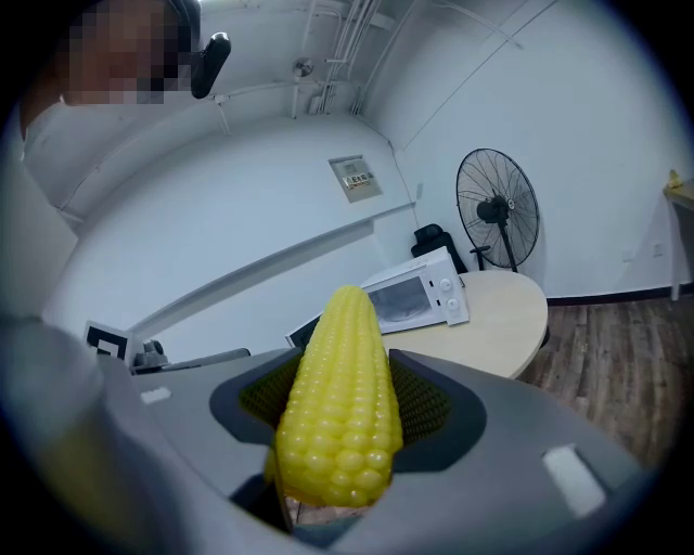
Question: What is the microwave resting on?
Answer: A light-coloured table with a rounded end.

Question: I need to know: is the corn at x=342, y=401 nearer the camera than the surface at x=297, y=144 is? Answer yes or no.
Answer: yes

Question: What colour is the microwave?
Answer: The microwave is white.

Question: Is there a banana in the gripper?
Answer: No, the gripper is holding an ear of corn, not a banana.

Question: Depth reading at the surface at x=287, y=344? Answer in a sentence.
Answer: It's about 1.36 metres away.

